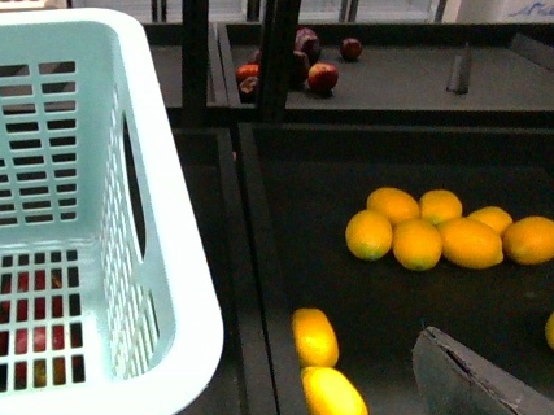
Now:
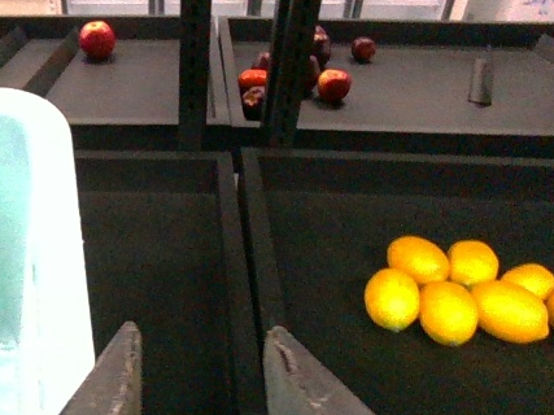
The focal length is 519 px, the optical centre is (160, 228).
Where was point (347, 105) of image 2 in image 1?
[335, 95]
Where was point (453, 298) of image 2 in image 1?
[421, 231]
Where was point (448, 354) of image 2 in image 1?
[416, 280]
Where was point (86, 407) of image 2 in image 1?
on the gripper
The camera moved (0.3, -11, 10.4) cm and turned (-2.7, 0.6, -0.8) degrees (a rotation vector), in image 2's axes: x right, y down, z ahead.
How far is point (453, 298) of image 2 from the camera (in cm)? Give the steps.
Match in image 1: (421, 231)
Lens distortion: small
With the camera's turn undone = (421, 231) rotated by (2.7, -0.6, 0.8) degrees = (415, 210)
Parallax in y = 210 - 298 = -88 px
Pixels from centre = 210 - 228 = -18 px
Depth = (focal length * move down - pixels from centre * move ahead) / parallax = (519 * (-11) - (-18) * 10.4) / (-88) = (-5709 - (-187.2)) / (-88) = -5521.8 / (-88) = 62.7 cm
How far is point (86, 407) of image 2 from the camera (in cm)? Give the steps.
Match in image 1: it moves with the camera, so can't triangulate
Estimated depth: about 7.4 cm
